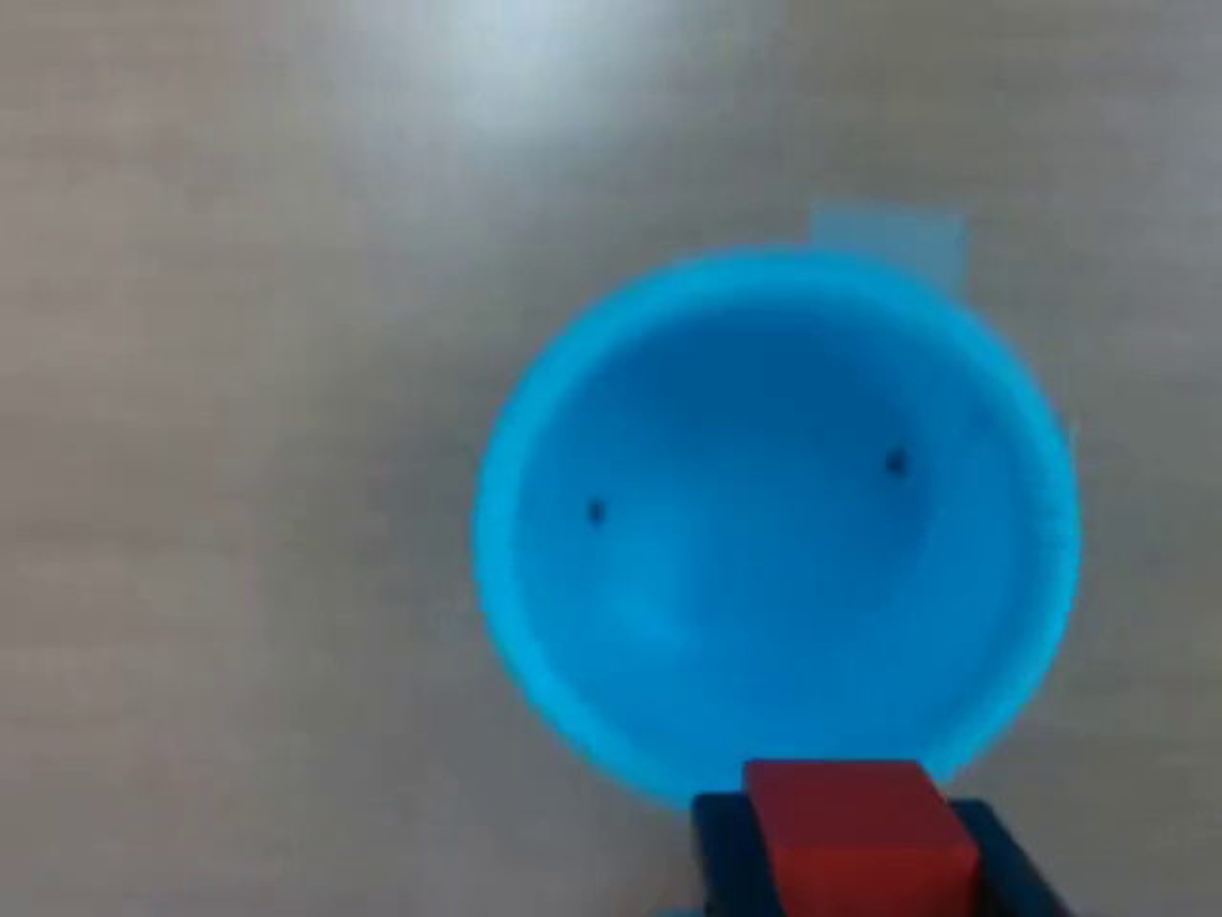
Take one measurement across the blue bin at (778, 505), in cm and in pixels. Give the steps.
Real size ~ 9.8 cm
Edges: (473, 550), (1074, 492)
Size in pixels = sqrt((1074 - 473)**2 + (550 - 492)**2) = 604 px
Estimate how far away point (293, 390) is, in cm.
27.0
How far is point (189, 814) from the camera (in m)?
0.287
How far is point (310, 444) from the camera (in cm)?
27.1
